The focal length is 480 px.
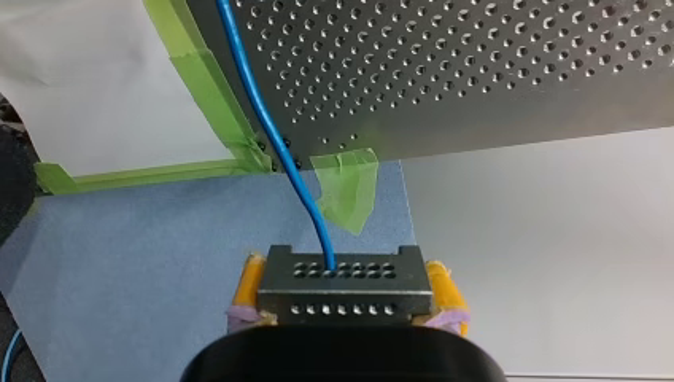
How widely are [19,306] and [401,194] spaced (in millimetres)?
629

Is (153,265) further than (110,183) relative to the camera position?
Yes

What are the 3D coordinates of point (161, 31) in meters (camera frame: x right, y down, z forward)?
(-0.156, -0.152, 0.422)

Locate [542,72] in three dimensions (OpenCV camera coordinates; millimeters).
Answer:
(167, -108, 393)

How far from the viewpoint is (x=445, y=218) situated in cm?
68.3

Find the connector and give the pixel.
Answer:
[342,304]

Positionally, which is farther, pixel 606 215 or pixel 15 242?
pixel 15 242

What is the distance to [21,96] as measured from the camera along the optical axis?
541 millimetres

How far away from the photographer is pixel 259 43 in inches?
16.40

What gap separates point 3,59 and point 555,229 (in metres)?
0.701

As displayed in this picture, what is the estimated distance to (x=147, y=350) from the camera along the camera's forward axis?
2.552 ft

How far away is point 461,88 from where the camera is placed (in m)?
0.416

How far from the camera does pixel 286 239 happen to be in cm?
69.5

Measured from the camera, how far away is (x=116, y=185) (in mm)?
615

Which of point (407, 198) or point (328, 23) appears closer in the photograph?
point (328, 23)

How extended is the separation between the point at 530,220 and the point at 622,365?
28.0 centimetres

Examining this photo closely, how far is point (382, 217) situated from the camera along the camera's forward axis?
67.8 cm

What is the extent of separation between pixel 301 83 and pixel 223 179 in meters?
0.268
